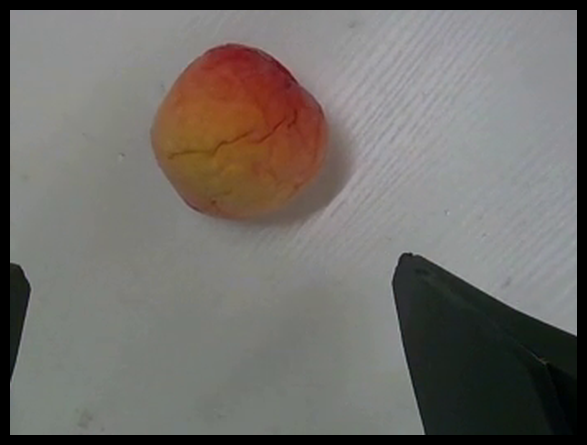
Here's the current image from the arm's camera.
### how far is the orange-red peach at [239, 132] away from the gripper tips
0.082 metres

